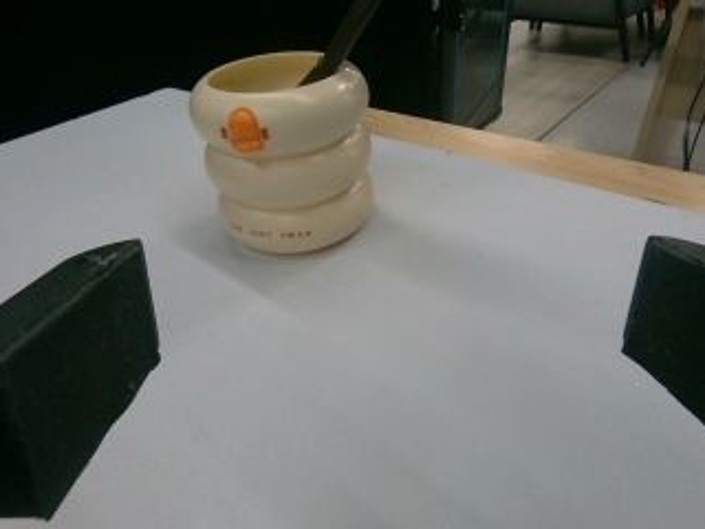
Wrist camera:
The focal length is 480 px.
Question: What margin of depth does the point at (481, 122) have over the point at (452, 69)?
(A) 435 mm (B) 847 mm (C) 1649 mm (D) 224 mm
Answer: A

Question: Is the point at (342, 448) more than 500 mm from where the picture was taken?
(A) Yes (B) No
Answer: B

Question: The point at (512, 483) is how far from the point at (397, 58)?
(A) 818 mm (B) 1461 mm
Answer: B

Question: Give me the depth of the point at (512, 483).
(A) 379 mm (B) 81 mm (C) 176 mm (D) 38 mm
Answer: C

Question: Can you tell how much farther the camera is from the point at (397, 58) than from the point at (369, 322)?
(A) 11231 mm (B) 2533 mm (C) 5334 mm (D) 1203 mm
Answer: D

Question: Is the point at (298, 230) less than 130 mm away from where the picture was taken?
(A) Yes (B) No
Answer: B

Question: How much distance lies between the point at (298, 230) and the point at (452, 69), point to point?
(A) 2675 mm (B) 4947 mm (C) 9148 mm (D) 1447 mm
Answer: D

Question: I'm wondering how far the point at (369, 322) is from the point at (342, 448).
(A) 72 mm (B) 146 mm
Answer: A

